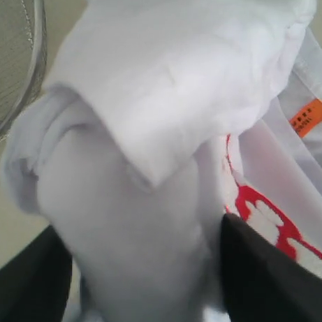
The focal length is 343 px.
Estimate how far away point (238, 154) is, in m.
0.253
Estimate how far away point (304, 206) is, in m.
0.237
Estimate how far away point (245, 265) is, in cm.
10.1
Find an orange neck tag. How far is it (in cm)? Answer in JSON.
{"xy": [310, 117], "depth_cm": 24.8}
